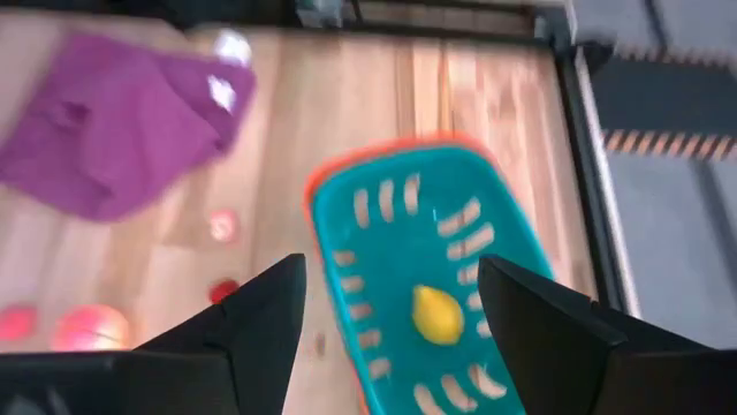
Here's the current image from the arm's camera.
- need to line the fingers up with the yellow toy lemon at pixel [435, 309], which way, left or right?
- Right, judging by the image.
